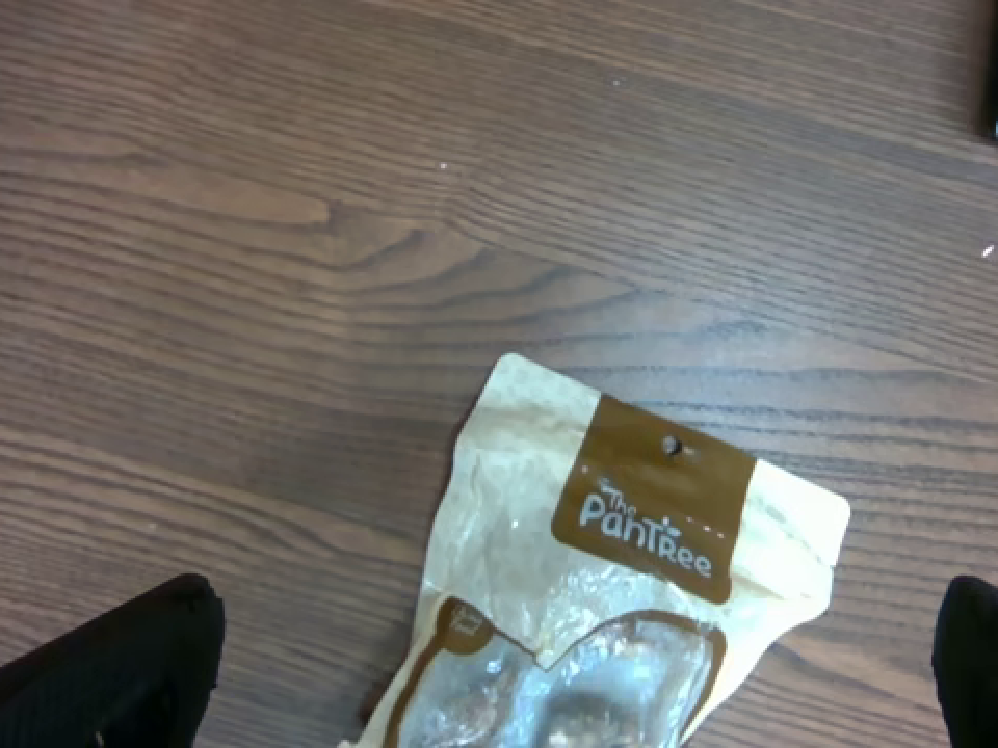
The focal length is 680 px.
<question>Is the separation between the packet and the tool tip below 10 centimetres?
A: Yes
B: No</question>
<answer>B</answer>
